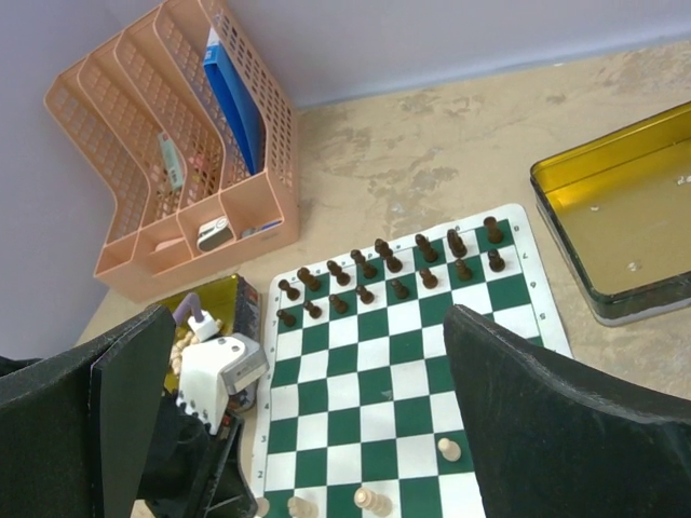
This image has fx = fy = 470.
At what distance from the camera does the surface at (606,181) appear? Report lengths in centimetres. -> 50.1cm
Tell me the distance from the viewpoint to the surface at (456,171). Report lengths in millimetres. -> 611mm
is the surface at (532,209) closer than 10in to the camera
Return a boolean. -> false
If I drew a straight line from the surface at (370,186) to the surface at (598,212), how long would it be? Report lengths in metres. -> 0.288m
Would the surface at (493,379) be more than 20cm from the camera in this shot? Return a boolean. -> false
